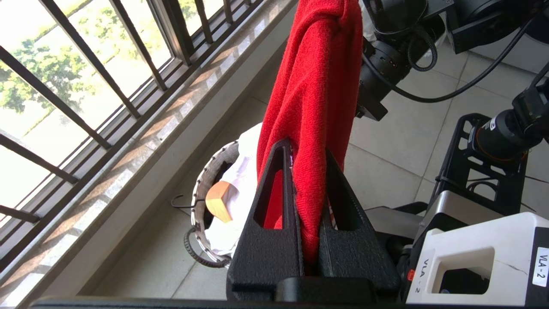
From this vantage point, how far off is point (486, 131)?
57.7 cm
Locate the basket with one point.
(209, 171)
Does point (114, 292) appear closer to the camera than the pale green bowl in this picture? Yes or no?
I can't tell, because I don't see any pale green bowl.
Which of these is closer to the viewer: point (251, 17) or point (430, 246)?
point (430, 246)
